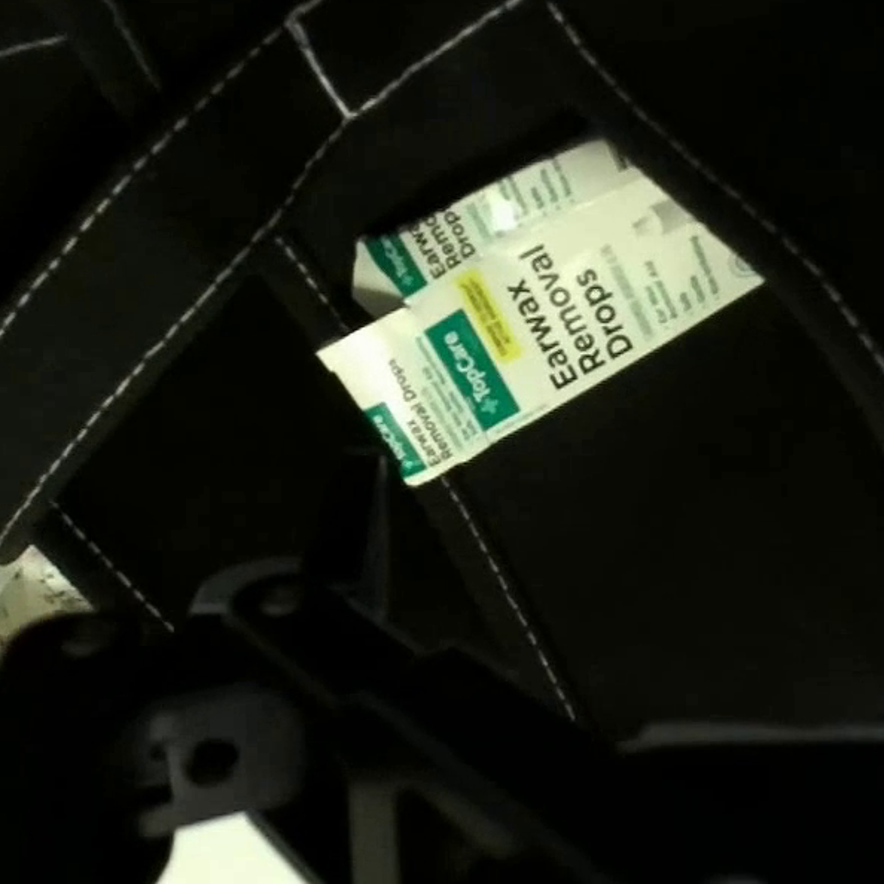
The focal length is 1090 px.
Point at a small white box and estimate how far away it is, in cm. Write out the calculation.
Position in the image: (561, 317)
Endpoints: (370, 417), (700, 223)
Span in pixels = sqrt((700 - 370)^2 + (417 - 223)^2) = 383 px
Actual span ≈ 8.8 cm
Depth = focal length * actual span / span in pixels = 1090 * 8.8 / 383 = 25.0 cm
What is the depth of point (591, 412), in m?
0.260
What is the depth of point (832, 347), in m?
0.228
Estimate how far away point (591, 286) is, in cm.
24.8
